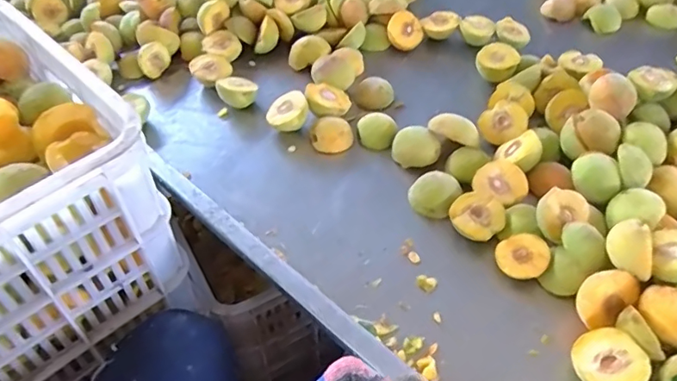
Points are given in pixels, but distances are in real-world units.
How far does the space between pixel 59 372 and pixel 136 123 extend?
0.273 meters

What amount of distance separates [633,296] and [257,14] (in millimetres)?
650

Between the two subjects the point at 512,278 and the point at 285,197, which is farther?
the point at 285,197

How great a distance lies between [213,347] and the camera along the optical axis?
1.522ft

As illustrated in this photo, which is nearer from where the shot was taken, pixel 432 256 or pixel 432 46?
pixel 432 256

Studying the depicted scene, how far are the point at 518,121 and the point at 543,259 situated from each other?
8.18 inches

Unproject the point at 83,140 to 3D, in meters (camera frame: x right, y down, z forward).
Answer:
(-0.222, -0.044, 0.459)

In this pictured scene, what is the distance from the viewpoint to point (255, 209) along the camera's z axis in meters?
0.612

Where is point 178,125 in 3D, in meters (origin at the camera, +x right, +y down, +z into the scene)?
(-0.214, -0.087, 0.708)

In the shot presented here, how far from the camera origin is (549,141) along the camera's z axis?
2.130ft

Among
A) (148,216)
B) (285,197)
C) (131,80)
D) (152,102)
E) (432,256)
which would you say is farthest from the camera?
(131,80)

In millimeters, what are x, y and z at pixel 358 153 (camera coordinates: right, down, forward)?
(26, -48, 682)

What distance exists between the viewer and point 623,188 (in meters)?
0.579

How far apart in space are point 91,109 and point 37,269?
14.8cm

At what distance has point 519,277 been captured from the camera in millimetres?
537

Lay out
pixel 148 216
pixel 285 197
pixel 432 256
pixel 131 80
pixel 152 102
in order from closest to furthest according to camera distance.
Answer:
pixel 148 216 < pixel 432 256 < pixel 285 197 < pixel 152 102 < pixel 131 80

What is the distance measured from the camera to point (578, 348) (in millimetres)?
467

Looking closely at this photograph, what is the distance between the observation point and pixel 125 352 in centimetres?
46.8

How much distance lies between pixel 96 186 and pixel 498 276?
39.0cm

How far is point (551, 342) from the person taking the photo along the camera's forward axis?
49.9 centimetres

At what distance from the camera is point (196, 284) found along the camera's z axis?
0.648 meters

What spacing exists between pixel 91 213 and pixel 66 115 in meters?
0.100

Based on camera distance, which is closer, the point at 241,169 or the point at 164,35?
the point at 241,169
